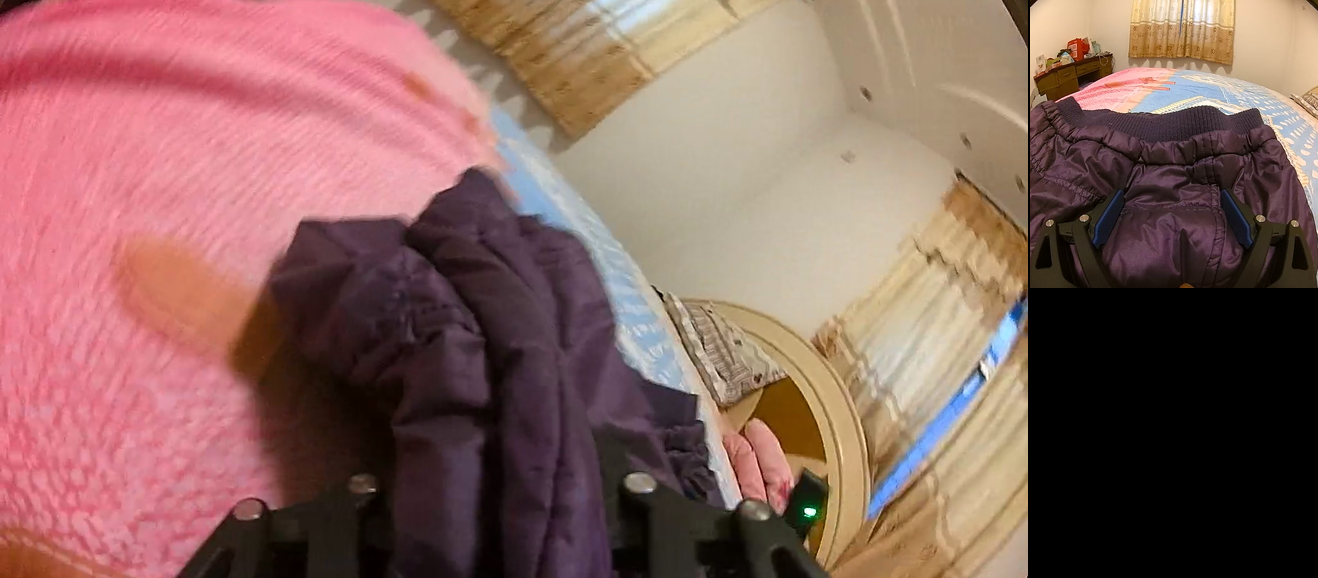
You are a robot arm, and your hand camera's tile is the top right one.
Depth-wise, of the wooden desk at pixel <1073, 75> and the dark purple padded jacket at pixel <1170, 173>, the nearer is the dark purple padded jacket.
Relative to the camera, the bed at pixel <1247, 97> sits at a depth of 482 mm.
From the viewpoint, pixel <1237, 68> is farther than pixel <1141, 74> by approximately 770 mm.
